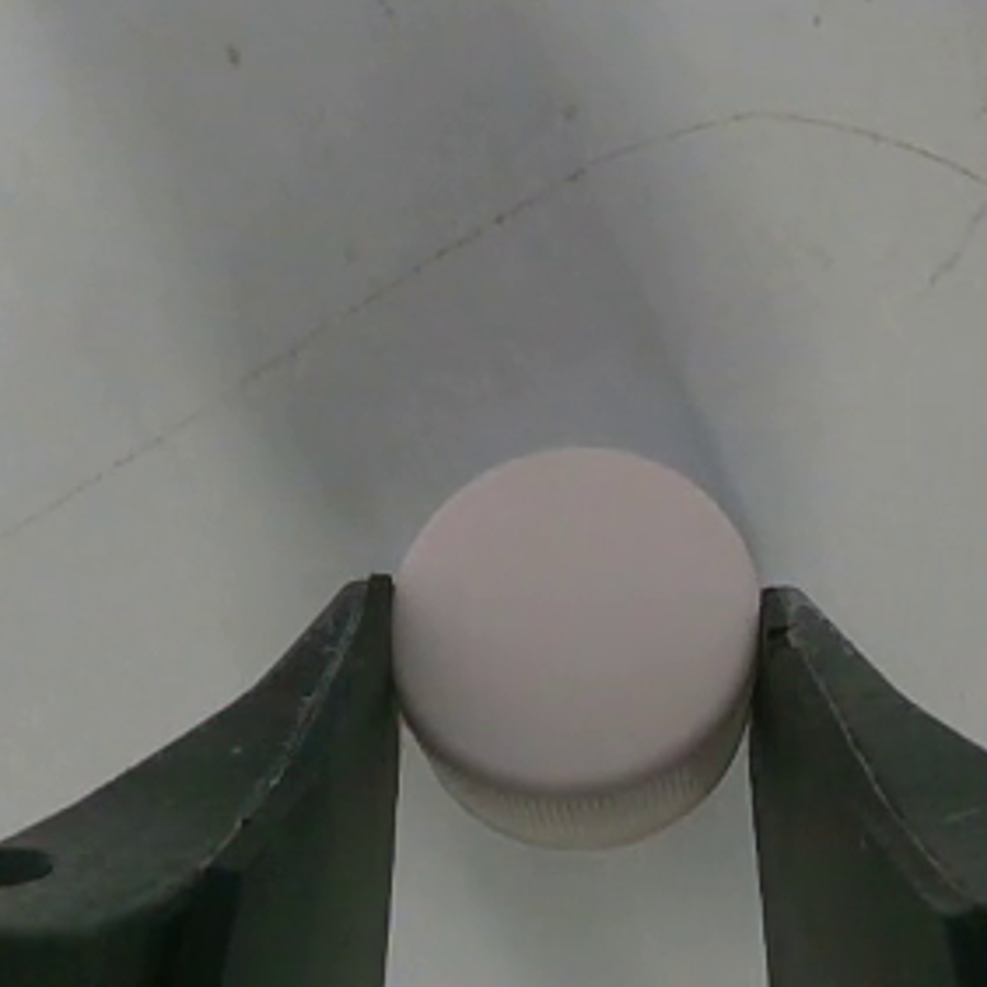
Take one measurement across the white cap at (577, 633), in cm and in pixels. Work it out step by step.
Physical size ~ 4.1 cm
Endpoints: (577, 449), (577, 848)
Size in pixels = 848 - 449 = 399 px
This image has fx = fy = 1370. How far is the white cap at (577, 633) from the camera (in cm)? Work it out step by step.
Distance from the camera = focal length * physical size / size in pixels = 1370 * 4.1 / 399 = 14.1 cm
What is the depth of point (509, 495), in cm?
14.5
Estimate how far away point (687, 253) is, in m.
0.152
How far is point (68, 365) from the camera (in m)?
0.162
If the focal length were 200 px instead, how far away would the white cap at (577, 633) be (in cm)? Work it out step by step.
Distance from the camera = focal length * physical size / size in pixels = 200 * 4.1 / 399 = 2.1 cm
